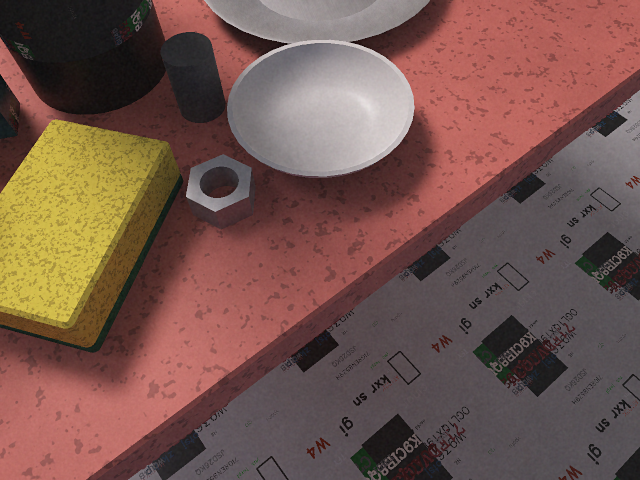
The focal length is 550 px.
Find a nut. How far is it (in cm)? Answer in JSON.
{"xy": [216, 179], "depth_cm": 29.5}
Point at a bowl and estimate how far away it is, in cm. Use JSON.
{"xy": [320, 108], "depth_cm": 32.4}
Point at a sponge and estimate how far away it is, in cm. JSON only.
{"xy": [80, 230], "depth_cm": 25.0}
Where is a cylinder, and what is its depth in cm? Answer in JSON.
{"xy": [194, 76], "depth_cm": 29.6}
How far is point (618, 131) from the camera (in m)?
1.19
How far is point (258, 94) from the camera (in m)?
0.32
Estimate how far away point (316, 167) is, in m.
0.30
